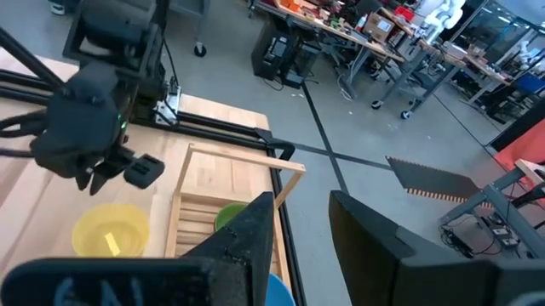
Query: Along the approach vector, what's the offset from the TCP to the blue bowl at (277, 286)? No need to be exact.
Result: 24 cm.
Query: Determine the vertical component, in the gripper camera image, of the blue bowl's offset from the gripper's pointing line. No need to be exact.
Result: Down 29 cm.
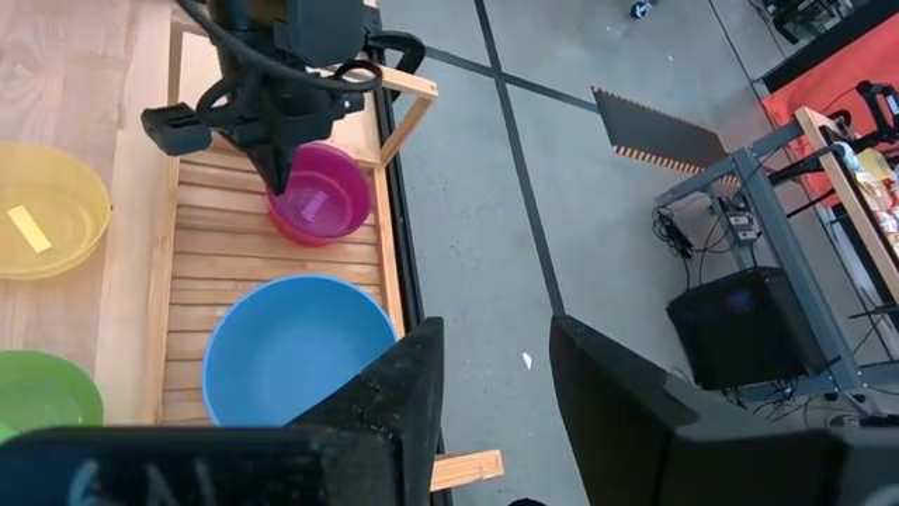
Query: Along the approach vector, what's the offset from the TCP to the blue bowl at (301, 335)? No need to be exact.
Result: 26 cm.
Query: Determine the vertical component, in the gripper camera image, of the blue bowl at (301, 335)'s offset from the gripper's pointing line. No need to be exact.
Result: Down 15 cm.
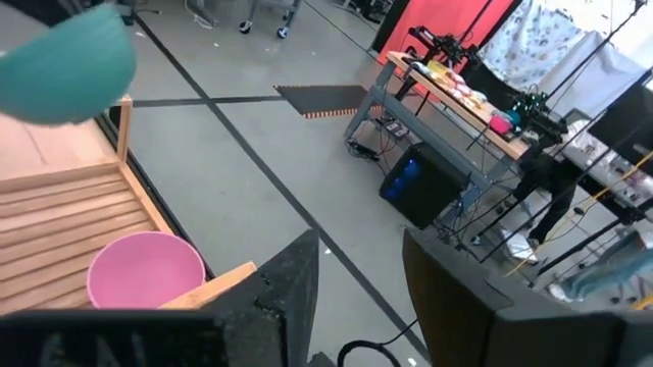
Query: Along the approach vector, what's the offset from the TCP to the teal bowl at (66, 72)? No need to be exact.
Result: 20 cm.
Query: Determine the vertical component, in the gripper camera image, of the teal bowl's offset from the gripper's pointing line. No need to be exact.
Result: Up 5 cm.
